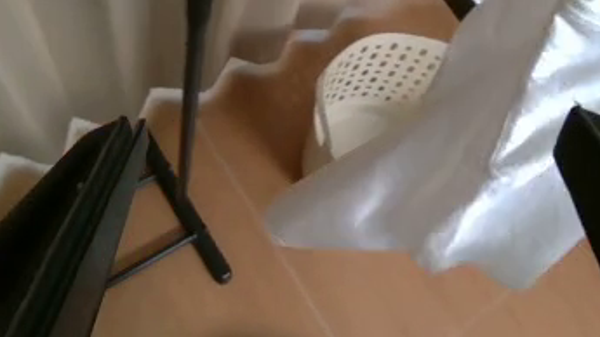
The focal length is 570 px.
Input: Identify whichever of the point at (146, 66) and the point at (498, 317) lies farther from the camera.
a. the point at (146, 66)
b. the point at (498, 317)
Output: b.
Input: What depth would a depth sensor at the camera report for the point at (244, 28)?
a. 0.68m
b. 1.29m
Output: b.
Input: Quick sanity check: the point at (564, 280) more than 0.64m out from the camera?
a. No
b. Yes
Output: b.
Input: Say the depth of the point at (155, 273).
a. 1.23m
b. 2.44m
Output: a.
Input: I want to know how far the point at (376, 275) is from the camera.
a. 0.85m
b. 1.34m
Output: b.
